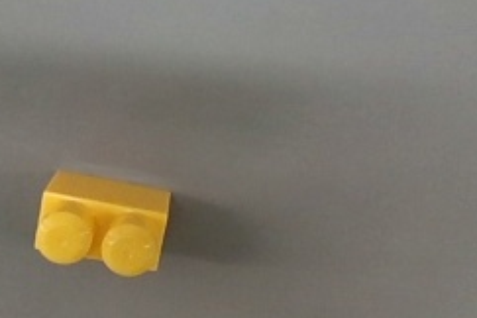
If the small orange-yellow plastic block near (95, 218) were dragged vertically to the bottom of the photo, would the bottom-left quarter contain it? Format: JSON
Answer: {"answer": "yes"}
Would swinging the camera right bring the small orange-yellow plastic block near (95, 218) closer to the middle of the image? Format: JSON
Answer: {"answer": "no"}
